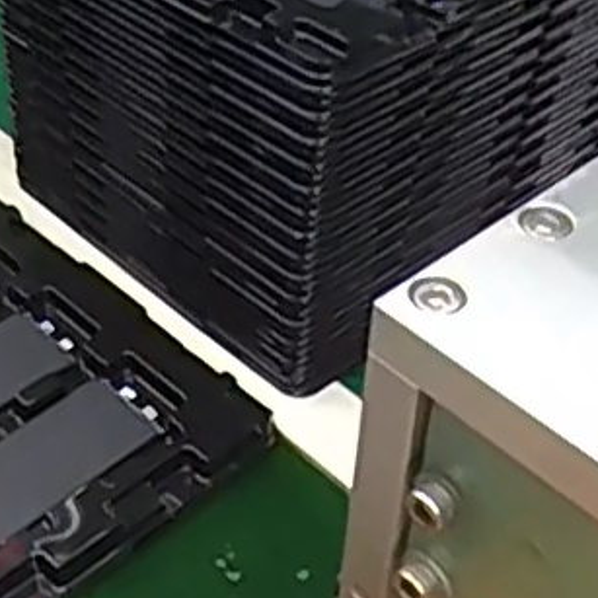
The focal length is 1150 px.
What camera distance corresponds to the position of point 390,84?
16.73 inches

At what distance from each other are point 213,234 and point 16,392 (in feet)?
0.357

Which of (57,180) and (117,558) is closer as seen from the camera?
(117,558)

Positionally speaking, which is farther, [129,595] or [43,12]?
[43,12]

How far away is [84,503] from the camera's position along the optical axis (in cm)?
44.3

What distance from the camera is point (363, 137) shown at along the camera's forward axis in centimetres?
43.7

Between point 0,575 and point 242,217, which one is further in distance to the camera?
point 242,217

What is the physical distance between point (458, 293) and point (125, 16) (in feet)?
0.992

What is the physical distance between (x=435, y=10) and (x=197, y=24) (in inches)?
3.48

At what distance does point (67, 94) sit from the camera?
53.5cm

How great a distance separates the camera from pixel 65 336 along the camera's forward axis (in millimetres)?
514

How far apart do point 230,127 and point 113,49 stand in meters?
0.080

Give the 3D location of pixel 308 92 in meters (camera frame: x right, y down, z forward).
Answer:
(0.003, -0.074, 0.410)

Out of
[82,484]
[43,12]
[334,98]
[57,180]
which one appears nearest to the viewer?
[334,98]

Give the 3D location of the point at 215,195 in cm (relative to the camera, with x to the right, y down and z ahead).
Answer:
(-3.5, -4.3, 47.5)

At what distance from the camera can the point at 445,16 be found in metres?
0.434

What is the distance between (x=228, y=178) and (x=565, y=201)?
0.258 m

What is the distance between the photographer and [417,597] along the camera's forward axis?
226 mm

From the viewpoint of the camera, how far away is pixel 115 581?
0.432 m

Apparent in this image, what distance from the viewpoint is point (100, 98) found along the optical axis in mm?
514

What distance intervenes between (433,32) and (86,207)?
0.206m

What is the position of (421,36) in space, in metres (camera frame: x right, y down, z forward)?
(0.045, -0.097, 0.426)

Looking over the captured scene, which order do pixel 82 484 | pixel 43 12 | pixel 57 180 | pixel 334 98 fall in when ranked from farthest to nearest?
pixel 57 180 → pixel 43 12 → pixel 82 484 → pixel 334 98
